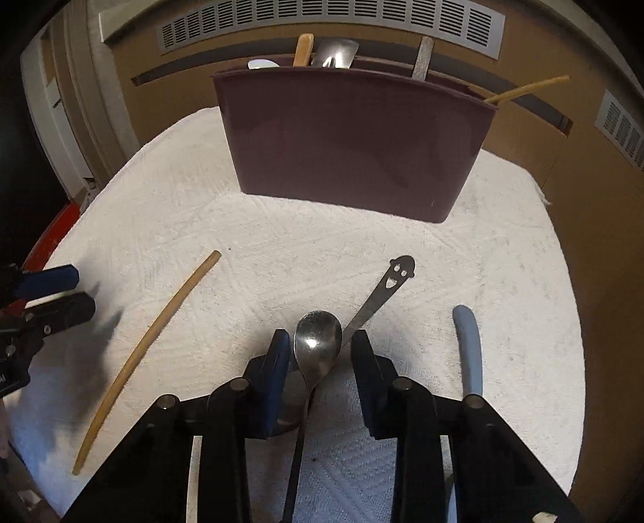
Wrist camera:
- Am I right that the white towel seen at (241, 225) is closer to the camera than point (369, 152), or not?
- No.
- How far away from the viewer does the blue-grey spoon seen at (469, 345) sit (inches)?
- 4.8 in.
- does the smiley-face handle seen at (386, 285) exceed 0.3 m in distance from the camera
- No.
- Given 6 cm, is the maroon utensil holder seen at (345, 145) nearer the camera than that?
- No.
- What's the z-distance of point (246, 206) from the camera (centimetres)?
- 18.6 cm.
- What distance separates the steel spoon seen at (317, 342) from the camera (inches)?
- 4.6 in.
